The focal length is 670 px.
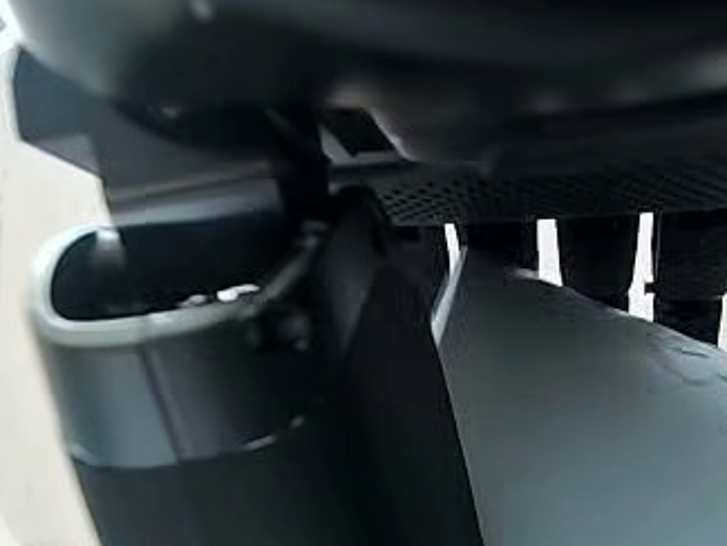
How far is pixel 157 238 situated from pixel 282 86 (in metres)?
0.018

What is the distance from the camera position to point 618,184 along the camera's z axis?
8.6 centimetres

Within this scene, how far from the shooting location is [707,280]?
134 millimetres

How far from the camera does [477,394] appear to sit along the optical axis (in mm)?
105

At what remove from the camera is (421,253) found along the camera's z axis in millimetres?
112

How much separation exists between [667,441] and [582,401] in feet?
0.048

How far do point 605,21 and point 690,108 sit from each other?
11mm

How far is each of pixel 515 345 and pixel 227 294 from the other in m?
0.059

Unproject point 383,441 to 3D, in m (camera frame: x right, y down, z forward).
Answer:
(0.002, 0.017, 0.066)

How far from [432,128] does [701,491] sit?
7.3cm

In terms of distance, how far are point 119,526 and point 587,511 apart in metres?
0.062

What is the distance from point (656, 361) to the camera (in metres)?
0.105

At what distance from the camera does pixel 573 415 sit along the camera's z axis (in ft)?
0.328

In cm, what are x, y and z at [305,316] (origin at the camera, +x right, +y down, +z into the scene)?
(-0.5, 0.4, 6.1)

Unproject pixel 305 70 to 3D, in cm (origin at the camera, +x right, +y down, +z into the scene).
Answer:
(-0.4, -1.5, 5.6)

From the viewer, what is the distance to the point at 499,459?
0.319ft

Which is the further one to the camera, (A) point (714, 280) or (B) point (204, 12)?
(A) point (714, 280)

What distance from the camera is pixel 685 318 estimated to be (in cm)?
14.4

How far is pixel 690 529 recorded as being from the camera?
9.3 centimetres

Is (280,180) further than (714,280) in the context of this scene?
No

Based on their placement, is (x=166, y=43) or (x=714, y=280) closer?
(x=166, y=43)
